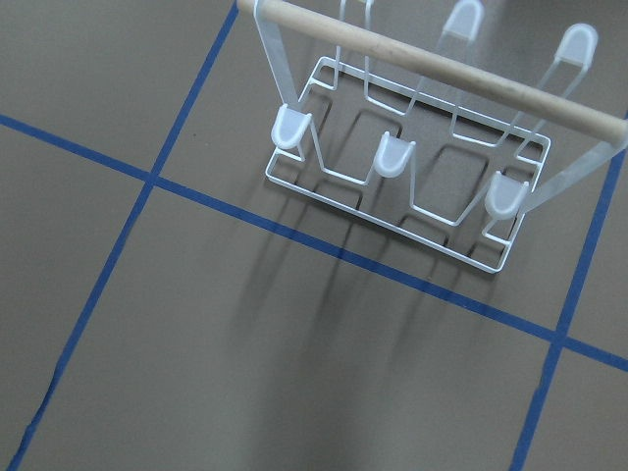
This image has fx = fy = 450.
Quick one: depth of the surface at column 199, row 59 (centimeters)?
46.5cm
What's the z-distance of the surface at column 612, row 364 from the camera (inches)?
14.9in
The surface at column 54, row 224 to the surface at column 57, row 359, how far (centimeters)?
13.0cm
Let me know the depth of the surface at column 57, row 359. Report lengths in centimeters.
42.1cm
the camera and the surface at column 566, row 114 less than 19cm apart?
no
